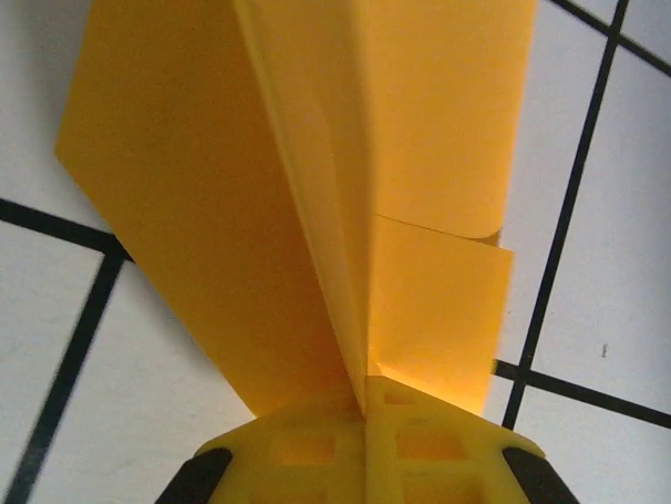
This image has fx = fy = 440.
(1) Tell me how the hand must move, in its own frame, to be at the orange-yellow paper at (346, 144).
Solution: My fingers reach the orange-yellow paper at (346, 144) once I move 0.4 cm to the left, 4.8 cm up and 2.9 cm forward.
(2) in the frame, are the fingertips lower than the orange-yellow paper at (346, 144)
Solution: Yes.
